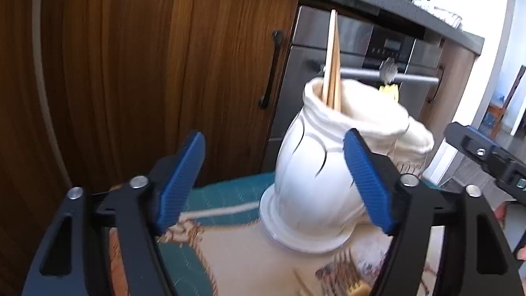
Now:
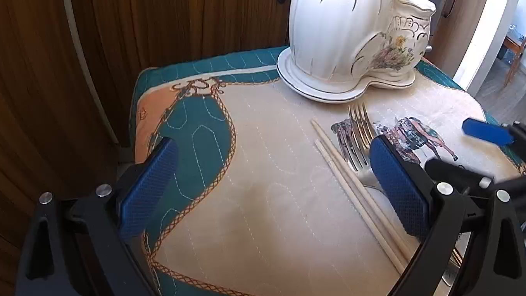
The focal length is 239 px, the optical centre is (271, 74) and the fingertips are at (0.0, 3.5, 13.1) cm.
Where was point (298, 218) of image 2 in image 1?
out of view
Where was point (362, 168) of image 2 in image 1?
out of view
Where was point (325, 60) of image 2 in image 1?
[313, 224]
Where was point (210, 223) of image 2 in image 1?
out of view
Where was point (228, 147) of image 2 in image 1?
out of view
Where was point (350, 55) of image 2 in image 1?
[340, 221]
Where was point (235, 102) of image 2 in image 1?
[215, 252]
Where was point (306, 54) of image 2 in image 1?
[293, 215]
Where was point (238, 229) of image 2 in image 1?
out of view
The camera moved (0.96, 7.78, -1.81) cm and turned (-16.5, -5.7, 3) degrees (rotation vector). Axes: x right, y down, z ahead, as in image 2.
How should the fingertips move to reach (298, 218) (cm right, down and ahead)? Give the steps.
In image 1: out of view, so can't triangulate
Depth ≈ 14.1 cm
Right of the camera ≈ 1.8 cm
Down from the camera ≈ 9.9 cm
From the fingertips = (right, down, depth) - fingertips = (1.8, 9.9, 14.1) - (0.0, 3.5, 13.1) = (1.8, 6.4, 1.0) cm
Would closing now pinch that exact spot? no
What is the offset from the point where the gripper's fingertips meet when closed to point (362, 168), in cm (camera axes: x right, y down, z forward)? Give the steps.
In image 1: out of view, so can't triangulate
Depth ≈ 17.9 cm
Right of the camera ≈ 7.6 cm
Down from the camera ≈ 7.9 cm
From the fingertips = (right, down, depth) - fingertips = (7.6, 7.9, 17.9) - (0.0, 3.5, 13.1) = (7.6, 4.4, 4.8) cm
Would closing now pinch that exact spot? no
